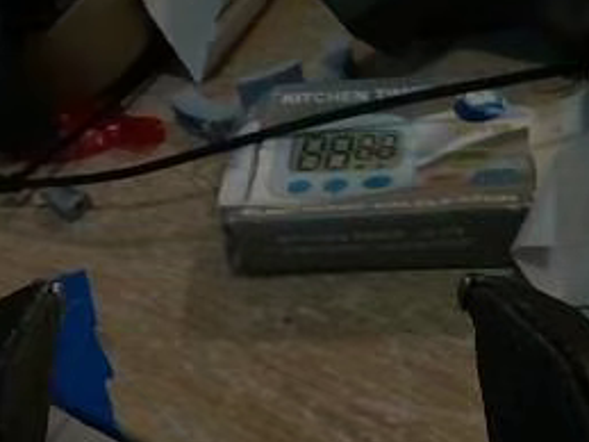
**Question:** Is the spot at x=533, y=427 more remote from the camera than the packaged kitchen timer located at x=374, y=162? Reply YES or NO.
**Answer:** NO.

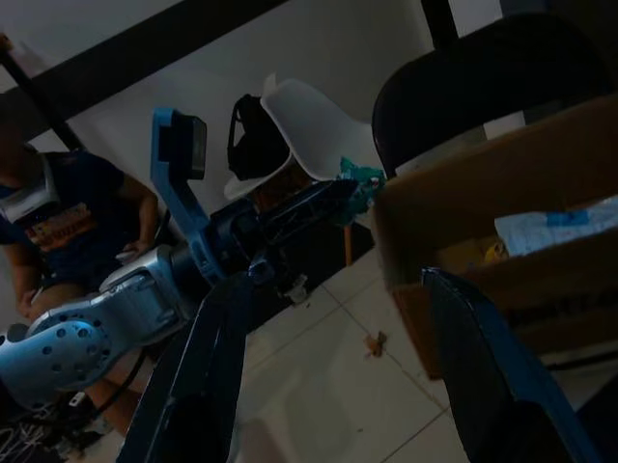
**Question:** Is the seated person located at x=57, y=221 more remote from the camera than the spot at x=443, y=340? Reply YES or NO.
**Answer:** YES.

